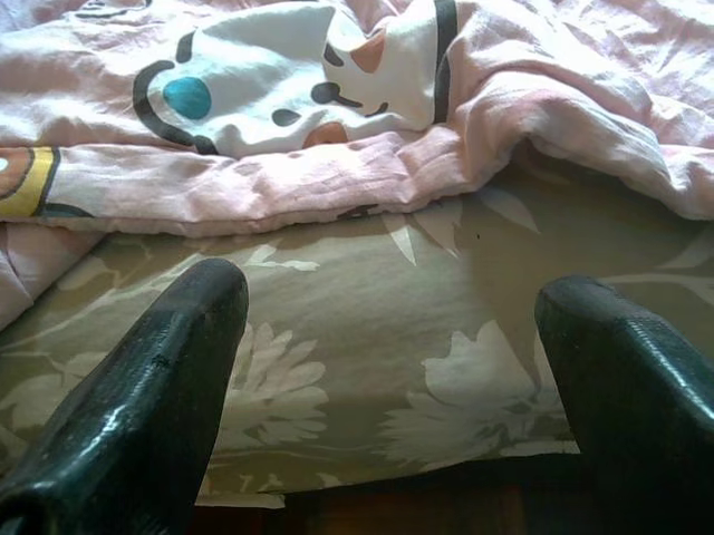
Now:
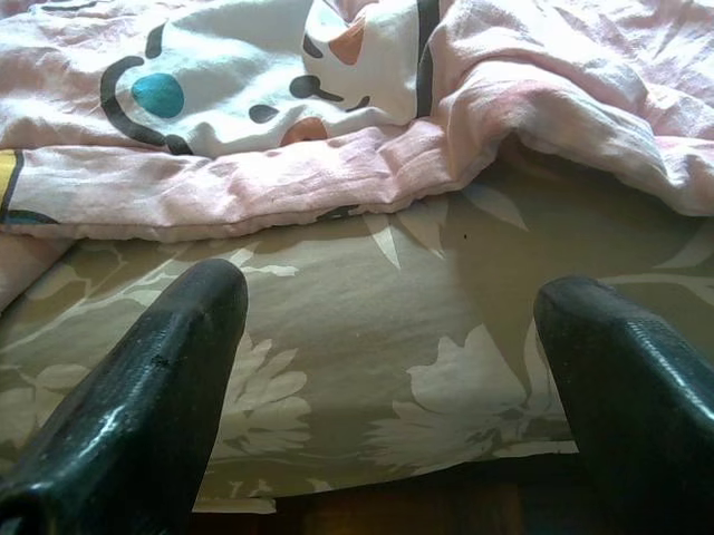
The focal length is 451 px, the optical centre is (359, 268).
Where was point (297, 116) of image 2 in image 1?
[318, 120]
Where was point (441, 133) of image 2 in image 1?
[457, 138]
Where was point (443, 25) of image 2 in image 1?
[461, 37]
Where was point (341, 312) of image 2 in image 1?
[360, 306]
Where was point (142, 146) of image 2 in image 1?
[171, 145]
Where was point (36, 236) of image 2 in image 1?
[70, 229]
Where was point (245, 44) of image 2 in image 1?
[270, 51]
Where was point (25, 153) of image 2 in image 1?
[61, 150]
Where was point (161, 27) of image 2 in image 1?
[191, 34]
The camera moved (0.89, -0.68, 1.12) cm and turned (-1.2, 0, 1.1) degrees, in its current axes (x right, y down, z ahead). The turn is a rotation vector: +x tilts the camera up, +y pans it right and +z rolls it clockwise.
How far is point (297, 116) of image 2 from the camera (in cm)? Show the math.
In image 1: (318, 120)
Lens distortion: small
With the camera's turn undone = (318, 120) rotated by (1.2, 0, -1.1) degrees = (315, 110)
Shift in x = 315 − 297 = 18 px
Pixels from centre = 315 − 359 = -44 px
Depth = (focal length × move right − pixels from centre × move ahead) / shift = (451 × 0.89 − (-44) × 1.12) / 18 = (401.39 − (-49.28)) / 18 = 450.67 / 18 = 25.0 cm
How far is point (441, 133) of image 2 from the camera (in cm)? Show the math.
In image 1: (457, 138)
Lens distortion: small
With the camera's turn undone = (457, 138) rotated by (1.2, 0, -1.1) degrees = (455, 126)
Shift in x = 455 − 441 = 14 px
Pixels from centre = 455 − 359 = 96 px
Depth = (focal length × move right − pixels from centre × move ahead) / shift = (451 × 0.89 − 96 × 1.12) / 14 = (401.39 − 107.52) / 14 = 293.87 / 14 = 21.0 cm
